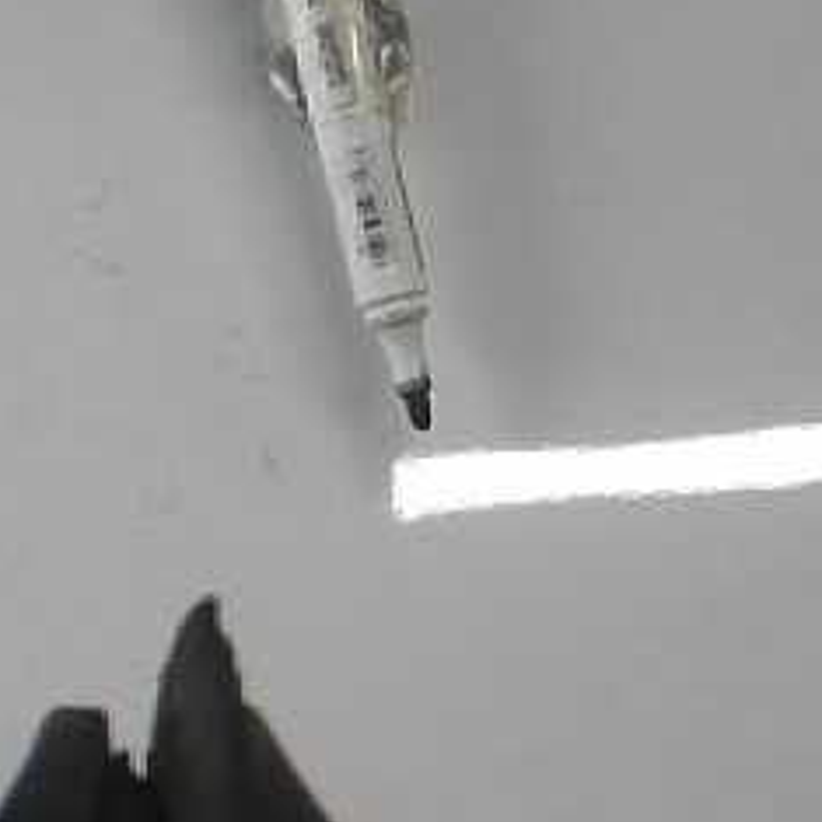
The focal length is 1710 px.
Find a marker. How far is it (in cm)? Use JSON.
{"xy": [341, 50], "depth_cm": 33.5}
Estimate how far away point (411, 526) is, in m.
0.35
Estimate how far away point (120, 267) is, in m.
0.36
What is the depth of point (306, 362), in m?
0.35
